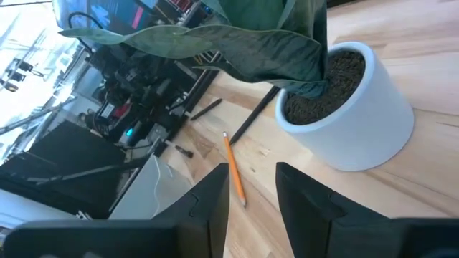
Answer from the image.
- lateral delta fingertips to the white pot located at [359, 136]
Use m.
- It's 0.089 m right.
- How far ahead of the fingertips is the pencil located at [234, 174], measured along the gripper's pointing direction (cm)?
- About 21.2 cm, forward only.
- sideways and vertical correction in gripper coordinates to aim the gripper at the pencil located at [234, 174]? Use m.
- It's 0.006 m left and 0.131 m down in the gripper's frame.
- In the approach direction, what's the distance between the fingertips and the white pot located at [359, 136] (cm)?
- Looks like 7.2 cm.
